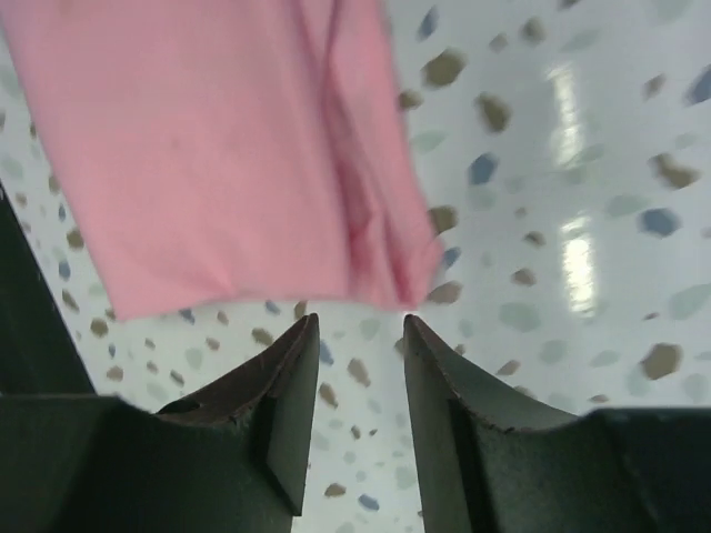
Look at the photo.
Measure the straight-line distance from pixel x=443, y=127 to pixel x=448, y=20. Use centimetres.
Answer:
4.6 centimetres
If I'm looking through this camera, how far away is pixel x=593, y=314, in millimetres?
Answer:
Roughly 217 millimetres.
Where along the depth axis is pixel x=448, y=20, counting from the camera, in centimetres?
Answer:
It's 19.4 centimetres away.
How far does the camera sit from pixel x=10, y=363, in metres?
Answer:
It's roughly 0.376 metres from the lens.
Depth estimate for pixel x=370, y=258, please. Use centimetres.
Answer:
Maybe 24.2 centimetres.
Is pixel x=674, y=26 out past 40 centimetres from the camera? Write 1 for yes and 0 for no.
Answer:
0
